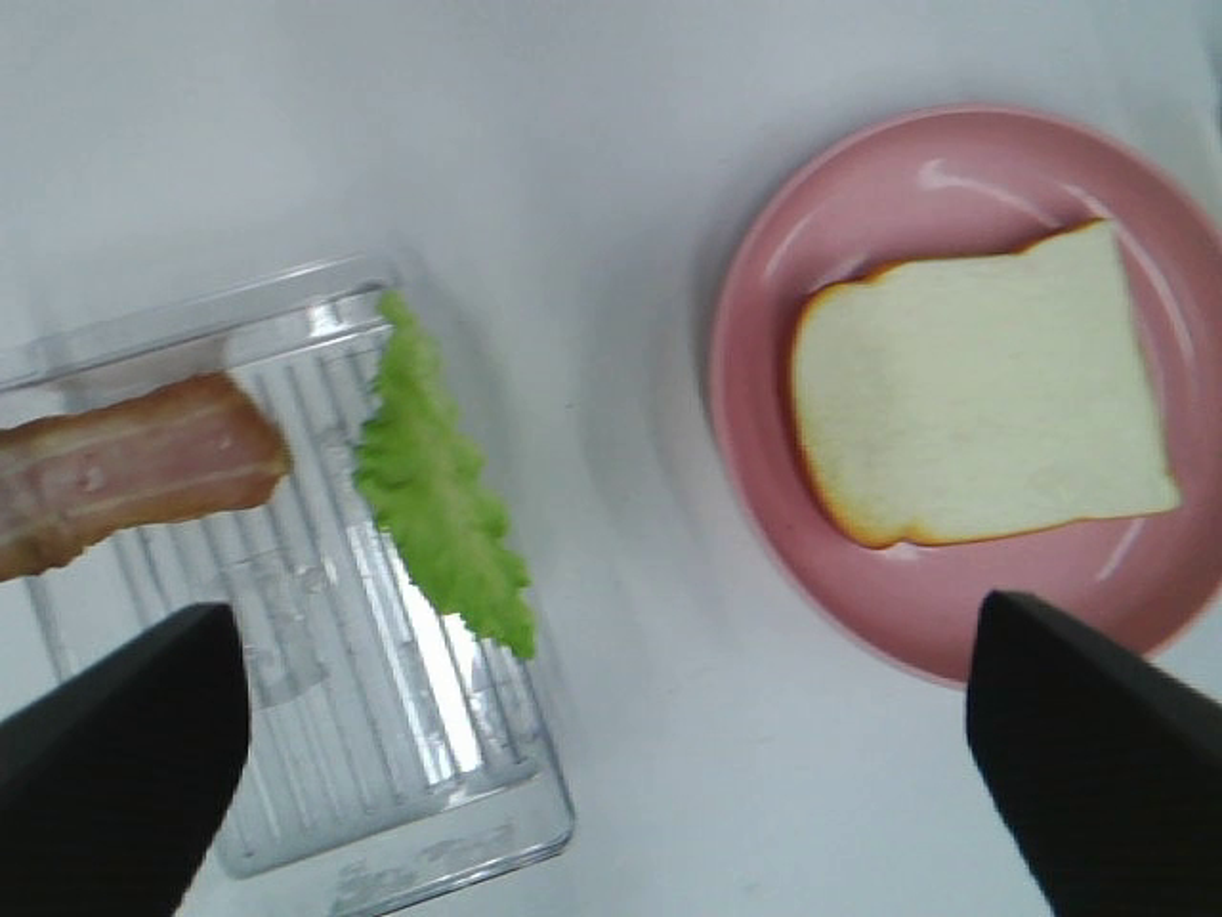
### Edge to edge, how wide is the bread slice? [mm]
roughly 127 millimeters

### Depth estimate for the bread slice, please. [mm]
About 332 millimeters.

